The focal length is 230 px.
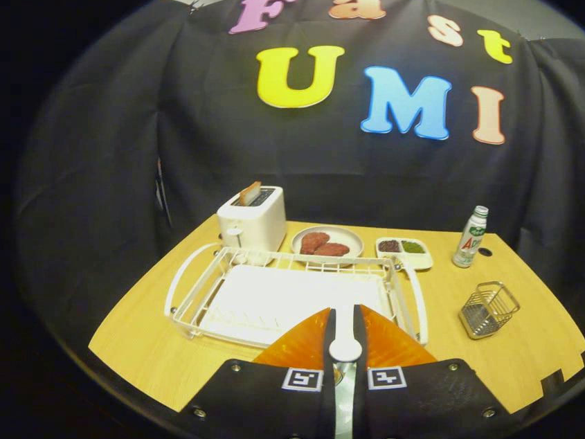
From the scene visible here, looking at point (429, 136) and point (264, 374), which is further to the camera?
point (429, 136)

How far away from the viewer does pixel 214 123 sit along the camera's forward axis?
78.5 cm

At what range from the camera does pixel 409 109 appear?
66.9cm

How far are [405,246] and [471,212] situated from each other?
50.9cm

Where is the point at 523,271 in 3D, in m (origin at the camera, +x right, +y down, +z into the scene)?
(0.661, 0.187, 0.389)

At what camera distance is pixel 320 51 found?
626 millimetres

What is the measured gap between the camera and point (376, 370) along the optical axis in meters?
0.063

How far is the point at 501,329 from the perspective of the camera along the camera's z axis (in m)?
0.248

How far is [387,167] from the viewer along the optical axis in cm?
77.7

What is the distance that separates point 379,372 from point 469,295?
49.5 centimetres

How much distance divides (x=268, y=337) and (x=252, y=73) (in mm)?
938

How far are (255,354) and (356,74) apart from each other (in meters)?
0.963

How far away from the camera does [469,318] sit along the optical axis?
11.26 inches

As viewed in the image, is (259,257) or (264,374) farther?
(259,257)

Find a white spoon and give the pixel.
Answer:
(345, 347)

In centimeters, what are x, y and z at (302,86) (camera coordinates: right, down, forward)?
(0.2, -55.2, 70.0)

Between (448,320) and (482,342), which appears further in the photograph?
(448,320)

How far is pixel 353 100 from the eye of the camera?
69.4 cm
